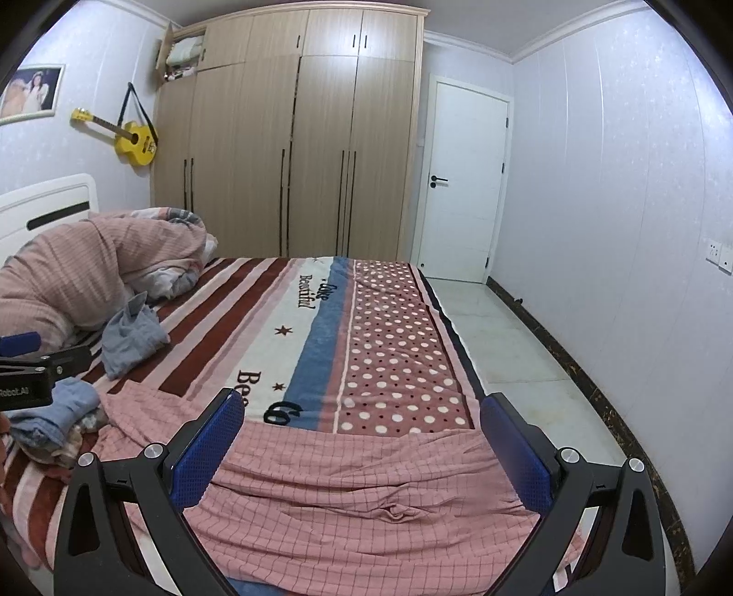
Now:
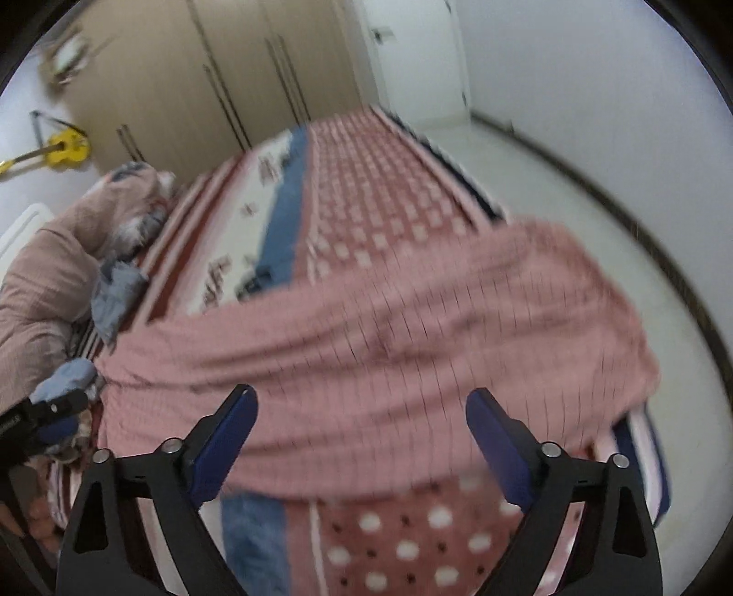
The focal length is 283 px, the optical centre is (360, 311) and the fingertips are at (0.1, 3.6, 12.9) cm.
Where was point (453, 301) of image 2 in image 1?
[444, 487]
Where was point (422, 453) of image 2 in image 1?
[405, 580]
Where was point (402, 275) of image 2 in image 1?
[411, 457]
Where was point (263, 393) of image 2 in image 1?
[283, 513]
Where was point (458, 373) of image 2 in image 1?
[438, 533]
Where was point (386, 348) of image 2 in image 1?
[391, 511]
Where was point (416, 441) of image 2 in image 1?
[401, 572]
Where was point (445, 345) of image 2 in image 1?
[432, 515]
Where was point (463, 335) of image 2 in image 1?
[446, 510]
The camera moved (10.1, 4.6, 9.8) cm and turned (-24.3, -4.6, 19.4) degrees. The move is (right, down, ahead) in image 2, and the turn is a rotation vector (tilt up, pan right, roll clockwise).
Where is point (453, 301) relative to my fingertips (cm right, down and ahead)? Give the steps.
Same point in image 1: (444, 487)
Lens distortion: too large to triangulate
Estimated depth ≈ 28.2 cm
Right of the camera ≈ 9.6 cm
Down from the camera ≈ -1.0 cm
Offset = (right, down, depth) - fingertips = (9.6, -1.0, 28.2) - (0.1, 3.6, 12.9) = (9.5, -4.6, 15.3) cm
Between the fingers? no
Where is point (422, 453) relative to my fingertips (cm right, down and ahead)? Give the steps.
Same point in image 1: (405, 580)
Lens distortion: too large to triangulate
Estimated depth ≈ 20.0 cm
Right of the camera ≈ 4.9 cm
Down from the camera ≈ 11.2 cm
Offset = (right, down, depth) - fingertips = (4.9, 11.2, 20.0) - (0.1, 3.6, 12.9) = (4.8, 7.6, 7.1) cm
Between the fingers? no
